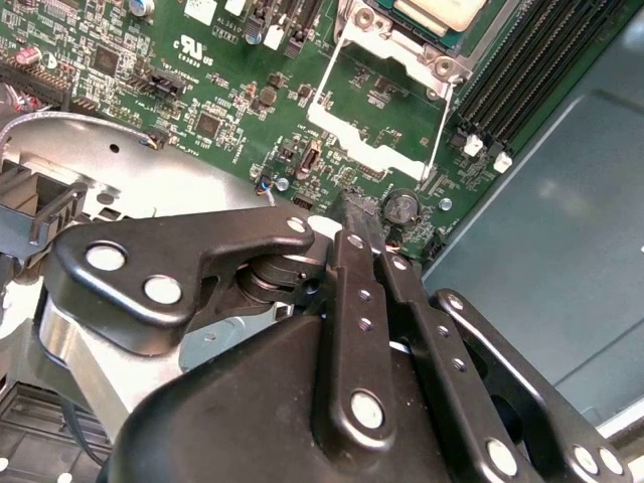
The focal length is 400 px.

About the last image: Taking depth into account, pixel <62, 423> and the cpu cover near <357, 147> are 22.4 cm apart.
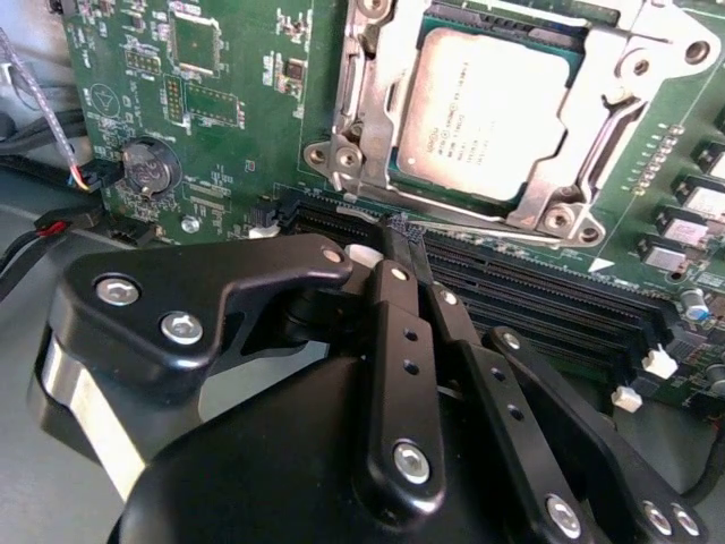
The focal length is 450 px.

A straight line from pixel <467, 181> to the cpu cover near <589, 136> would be 3.5 cm long.
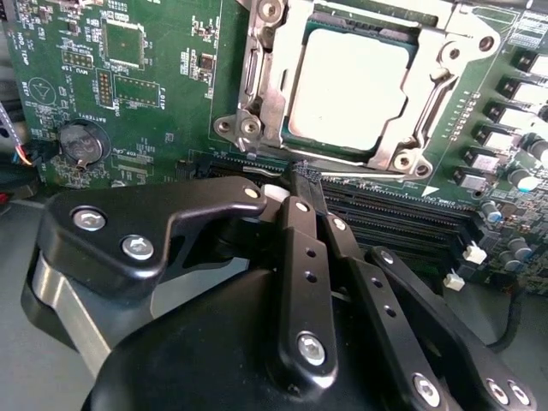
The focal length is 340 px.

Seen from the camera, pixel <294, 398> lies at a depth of 6.1 cm.
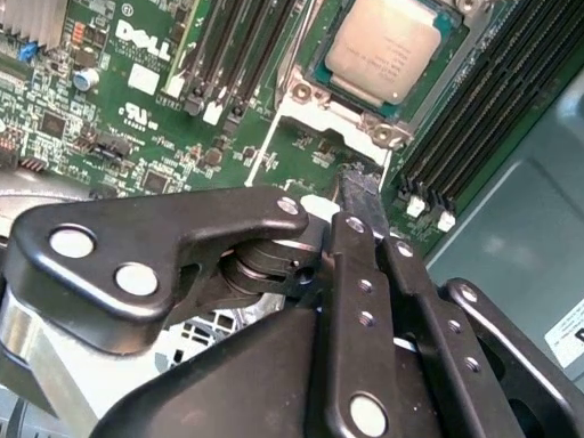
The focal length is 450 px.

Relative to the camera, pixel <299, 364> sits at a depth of 7.4 cm.
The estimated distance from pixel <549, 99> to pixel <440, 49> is 6.4 cm.
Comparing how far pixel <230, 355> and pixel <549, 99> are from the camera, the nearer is pixel <230, 355>.
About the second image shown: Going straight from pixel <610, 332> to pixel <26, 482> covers 19.1 cm.
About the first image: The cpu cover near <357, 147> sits 17.0 cm from the camera.
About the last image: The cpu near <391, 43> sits 20.2 cm from the camera.
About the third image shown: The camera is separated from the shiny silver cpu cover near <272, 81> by 13.5 cm.
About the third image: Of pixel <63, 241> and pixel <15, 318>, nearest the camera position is pixel <63, 241>.
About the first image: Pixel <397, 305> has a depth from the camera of 10.7 cm.
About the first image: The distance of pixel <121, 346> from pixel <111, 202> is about 22.2 cm.
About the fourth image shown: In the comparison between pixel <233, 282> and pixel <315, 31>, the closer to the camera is pixel <233, 282>.
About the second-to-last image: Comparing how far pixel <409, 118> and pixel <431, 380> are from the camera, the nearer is pixel <431, 380>.
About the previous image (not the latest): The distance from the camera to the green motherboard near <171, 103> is 15.1 cm.
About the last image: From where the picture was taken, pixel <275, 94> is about 22.5 cm away.
